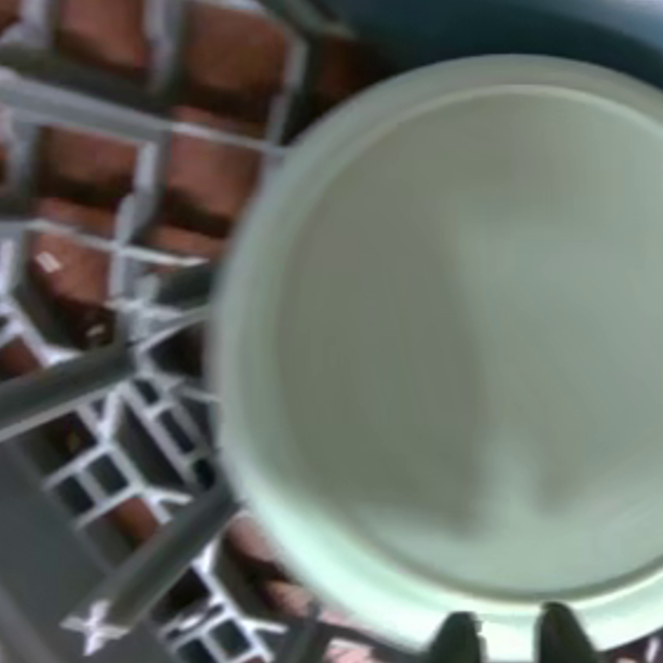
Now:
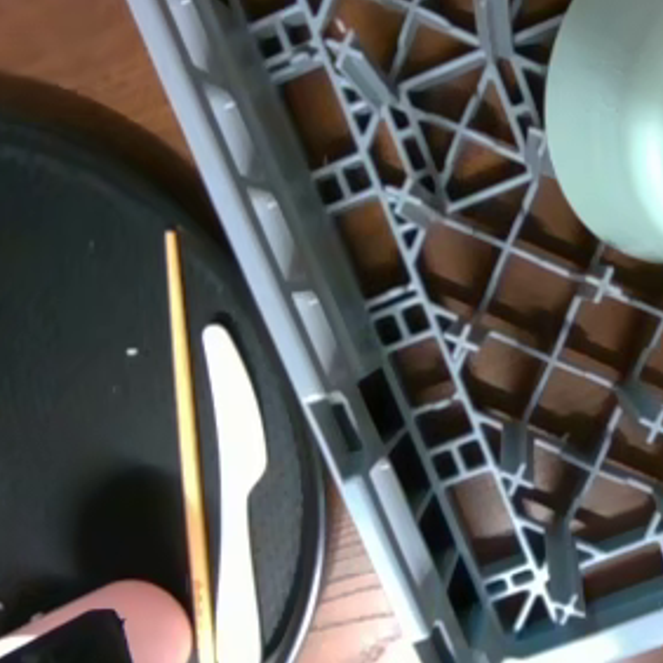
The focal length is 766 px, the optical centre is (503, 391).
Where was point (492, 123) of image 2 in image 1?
hidden
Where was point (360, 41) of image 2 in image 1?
[73, 287]
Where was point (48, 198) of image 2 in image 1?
out of view
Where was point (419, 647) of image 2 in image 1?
out of view
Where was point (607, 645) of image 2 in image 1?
out of view
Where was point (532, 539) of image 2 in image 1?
out of view
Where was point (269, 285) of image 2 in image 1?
out of view
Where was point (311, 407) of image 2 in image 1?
out of view
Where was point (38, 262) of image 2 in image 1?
out of view
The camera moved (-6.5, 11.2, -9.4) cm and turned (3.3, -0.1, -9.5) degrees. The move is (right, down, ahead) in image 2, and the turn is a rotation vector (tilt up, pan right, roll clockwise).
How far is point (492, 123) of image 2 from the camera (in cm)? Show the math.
In image 1: hidden, so can't triangulate
Depth by eye: about 33.2 cm
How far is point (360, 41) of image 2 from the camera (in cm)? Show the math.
In image 1: (73, 287)
Lens distortion: small
Without the rotation = (73, 287) rotated by (-3.3, 0.1, 9.5) degrees = (98, 263)
Disparity in x = 98 - 360 = -262 px
Pixels from centre = 98 - 503 = -405 px
Depth = (focal length * move right - pixels from centre * move ahead) / disparity = (766 * (-6.5) - (-405) * (-9.4)) / (-262) = (-4979 - 3807) / (-262) = -8786 / (-262) = 33.5 cm
